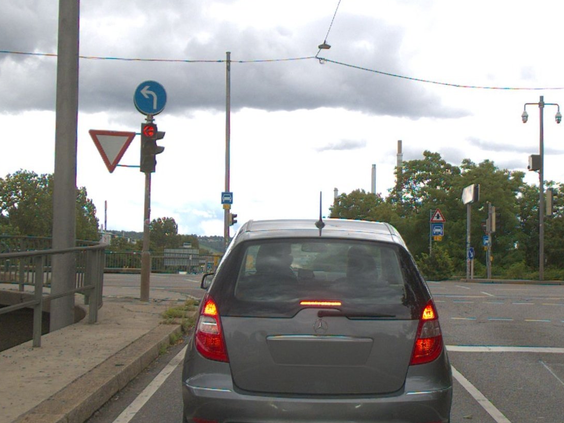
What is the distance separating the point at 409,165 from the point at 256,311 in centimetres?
7002

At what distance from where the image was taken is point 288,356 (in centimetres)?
502

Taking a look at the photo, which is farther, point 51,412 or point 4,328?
point 4,328

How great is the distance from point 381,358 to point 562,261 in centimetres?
4833

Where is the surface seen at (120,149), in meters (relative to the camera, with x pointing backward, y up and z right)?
(-15.26, 1.07, -2.92)

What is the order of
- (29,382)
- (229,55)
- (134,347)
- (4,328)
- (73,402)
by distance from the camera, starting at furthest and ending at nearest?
(229,55) > (4,328) > (134,347) > (29,382) > (73,402)

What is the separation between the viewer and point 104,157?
1519 centimetres

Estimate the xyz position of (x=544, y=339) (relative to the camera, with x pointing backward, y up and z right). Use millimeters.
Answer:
(-12110, -1802, 3893)

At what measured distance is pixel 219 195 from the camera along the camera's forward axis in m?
43.6

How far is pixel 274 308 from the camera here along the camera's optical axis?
197 inches

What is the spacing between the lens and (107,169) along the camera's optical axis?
14830 mm

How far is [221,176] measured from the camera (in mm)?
43720

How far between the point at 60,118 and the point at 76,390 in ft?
18.5

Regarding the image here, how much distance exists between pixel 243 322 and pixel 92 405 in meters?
2.04

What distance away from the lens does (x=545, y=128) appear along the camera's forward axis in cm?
2919

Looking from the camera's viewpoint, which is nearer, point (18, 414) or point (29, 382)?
point (18, 414)

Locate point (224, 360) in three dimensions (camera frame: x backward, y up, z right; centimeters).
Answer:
(-508, -86, -35)

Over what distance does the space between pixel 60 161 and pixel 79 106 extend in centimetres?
78

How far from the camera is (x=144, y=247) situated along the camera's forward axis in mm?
38699

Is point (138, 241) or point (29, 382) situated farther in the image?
point (138, 241)

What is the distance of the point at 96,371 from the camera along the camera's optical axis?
779cm

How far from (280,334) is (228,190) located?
136 ft

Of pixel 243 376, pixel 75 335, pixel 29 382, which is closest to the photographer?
pixel 243 376
